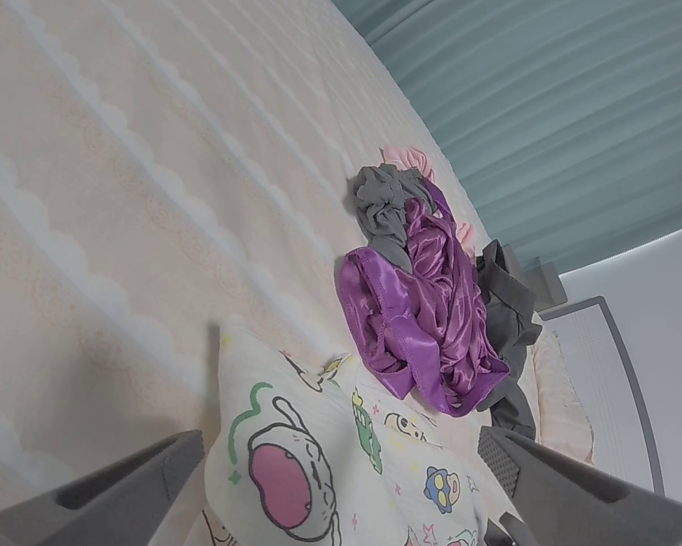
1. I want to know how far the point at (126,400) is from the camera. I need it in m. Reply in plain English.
About 0.104 meters.
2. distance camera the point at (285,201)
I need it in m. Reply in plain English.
The point at (285,201) sits about 0.239 meters away.
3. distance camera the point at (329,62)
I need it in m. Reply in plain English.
The camera is 0.490 meters from the point at (329,62).
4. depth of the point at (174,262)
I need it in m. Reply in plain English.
0.148 meters from the camera.
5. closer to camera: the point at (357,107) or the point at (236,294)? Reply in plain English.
The nearer one is the point at (236,294).
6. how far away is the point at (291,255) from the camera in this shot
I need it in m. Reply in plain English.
I'd estimate 0.222 meters.
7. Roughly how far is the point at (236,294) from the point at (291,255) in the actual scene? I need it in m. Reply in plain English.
It's about 0.062 meters.
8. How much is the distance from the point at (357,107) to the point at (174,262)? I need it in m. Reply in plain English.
I get 0.464 meters.
